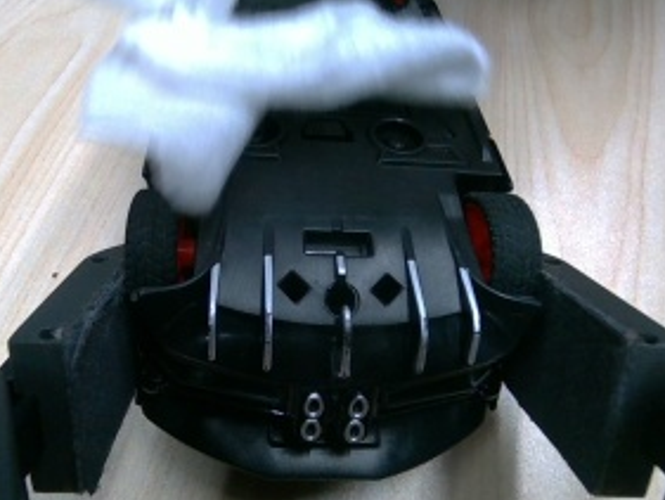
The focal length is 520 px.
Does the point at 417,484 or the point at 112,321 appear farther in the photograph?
the point at 417,484

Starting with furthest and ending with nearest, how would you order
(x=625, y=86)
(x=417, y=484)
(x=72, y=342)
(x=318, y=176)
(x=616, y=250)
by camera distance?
1. (x=625, y=86)
2. (x=616, y=250)
3. (x=417, y=484)
4. (x=318, y=176)
5. (x=72, y=342)

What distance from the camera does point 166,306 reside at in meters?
0.069

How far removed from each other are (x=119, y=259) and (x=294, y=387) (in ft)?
0.115

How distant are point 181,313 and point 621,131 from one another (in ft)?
0.445

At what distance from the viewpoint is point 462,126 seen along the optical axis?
0.094 metres

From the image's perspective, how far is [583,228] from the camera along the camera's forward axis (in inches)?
5.28

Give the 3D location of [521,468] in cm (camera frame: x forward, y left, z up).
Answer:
(10.5, -3.6, -4.2)

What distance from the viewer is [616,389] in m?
0.068

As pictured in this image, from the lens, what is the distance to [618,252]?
13.1 centimetres

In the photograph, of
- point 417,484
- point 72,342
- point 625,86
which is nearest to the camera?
point 72,342

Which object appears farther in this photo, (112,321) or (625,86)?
(625,86)

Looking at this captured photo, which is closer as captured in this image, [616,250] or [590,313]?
[590,313]

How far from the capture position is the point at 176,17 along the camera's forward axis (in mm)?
85

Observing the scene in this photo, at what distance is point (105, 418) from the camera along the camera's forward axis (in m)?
0.067

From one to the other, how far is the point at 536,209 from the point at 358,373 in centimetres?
8.6

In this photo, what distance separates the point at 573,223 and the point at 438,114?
2.36 inches

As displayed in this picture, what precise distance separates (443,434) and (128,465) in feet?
0.210

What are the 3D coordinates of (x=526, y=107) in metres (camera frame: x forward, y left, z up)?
(0.155, -0.055, 0.041)

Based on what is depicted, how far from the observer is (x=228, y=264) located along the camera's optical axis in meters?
0.068

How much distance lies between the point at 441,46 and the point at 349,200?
0.117 feet

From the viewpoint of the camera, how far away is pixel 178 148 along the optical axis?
0.257 ft

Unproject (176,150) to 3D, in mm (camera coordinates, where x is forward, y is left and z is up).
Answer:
(78, 25, 16)
